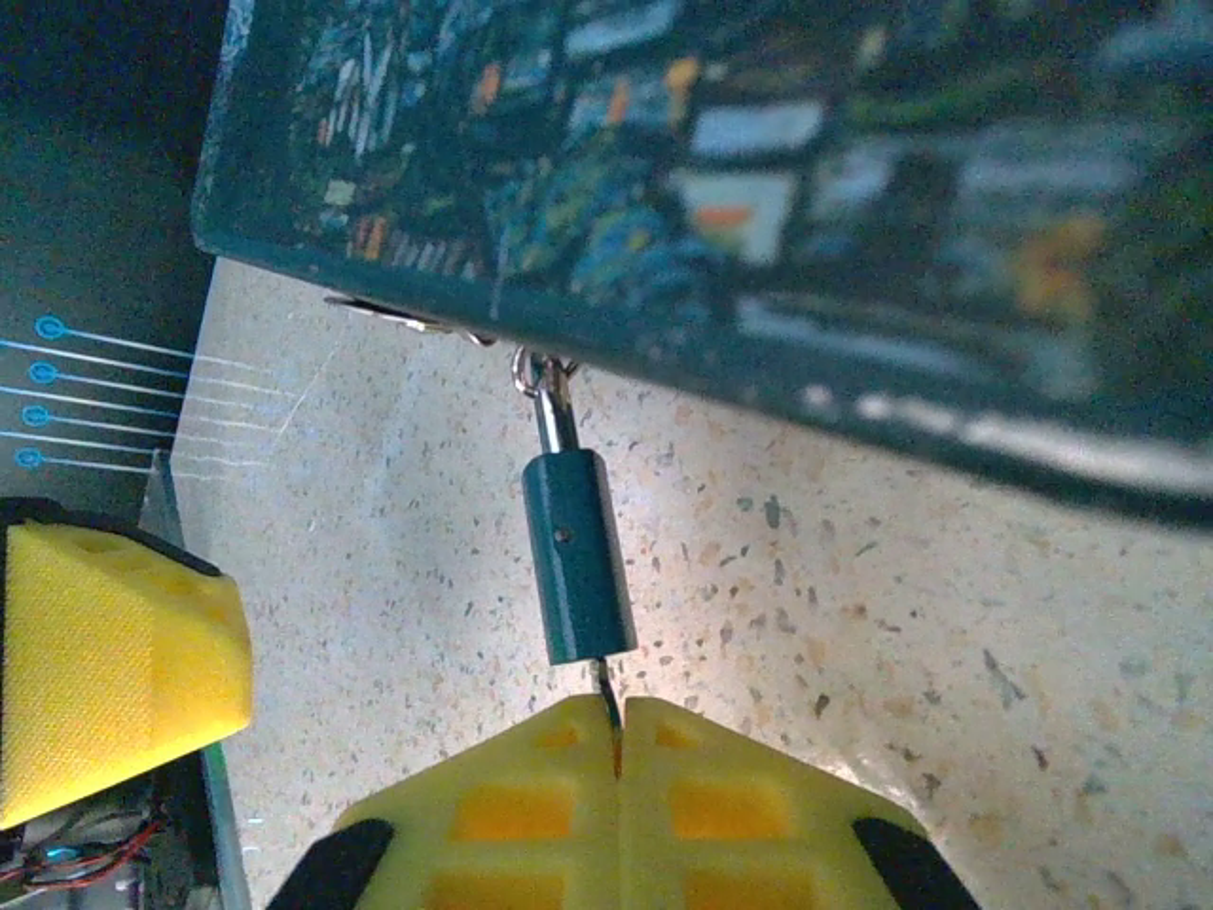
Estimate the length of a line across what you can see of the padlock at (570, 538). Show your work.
True size ≈ 1.1 cm
Edges: (532, 545), (616, 531)
Apparent size = √((616 - 532)² + (545 - 531)²) = 85 px
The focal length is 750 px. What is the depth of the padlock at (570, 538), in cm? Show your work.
Depth = focal length · true size / apparent size = 750 · 1.1 / 85 = 9.7 cm
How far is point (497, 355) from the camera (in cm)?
19.2
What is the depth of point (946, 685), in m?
0.093
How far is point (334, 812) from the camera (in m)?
0.238
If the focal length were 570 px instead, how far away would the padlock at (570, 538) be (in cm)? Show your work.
Depth = focal length · true size / apparent size = 570 · 1.1 / 85 = 7.4 cm
